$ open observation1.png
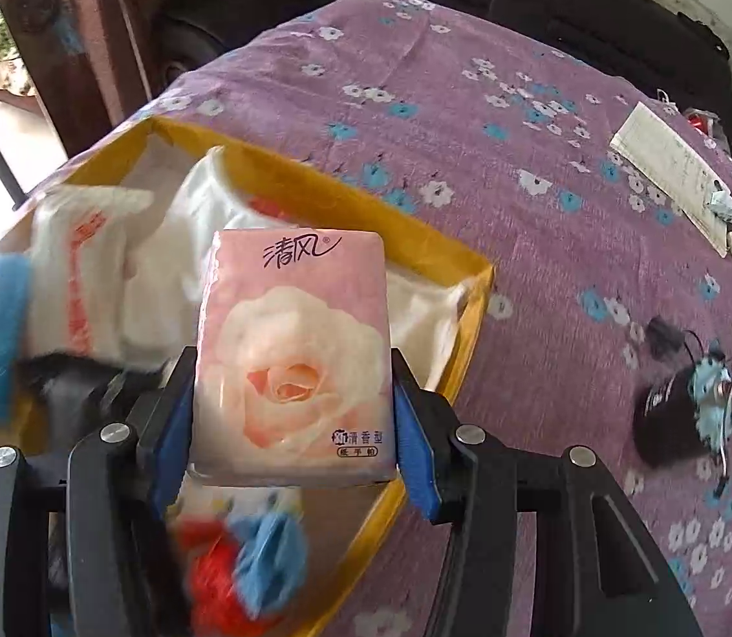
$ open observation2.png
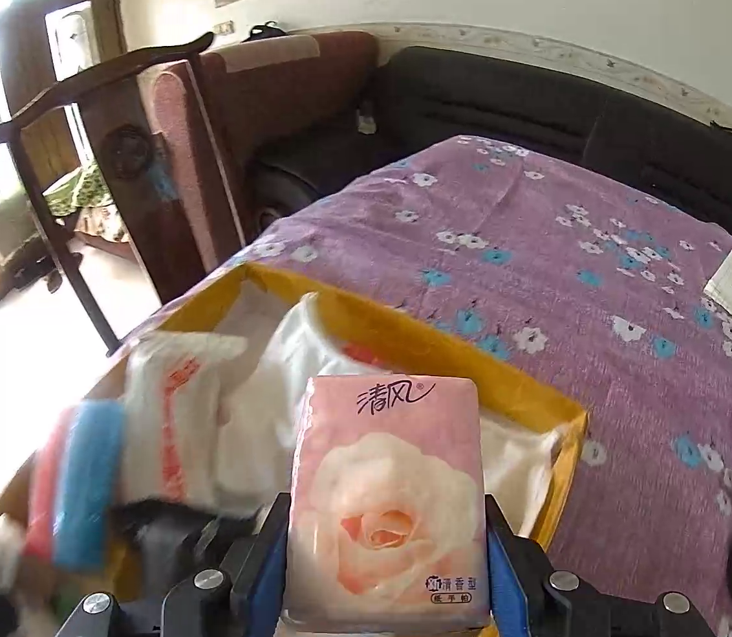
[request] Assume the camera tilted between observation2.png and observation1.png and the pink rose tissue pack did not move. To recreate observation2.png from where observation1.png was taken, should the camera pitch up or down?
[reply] up
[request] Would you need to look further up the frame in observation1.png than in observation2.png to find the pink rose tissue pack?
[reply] yes
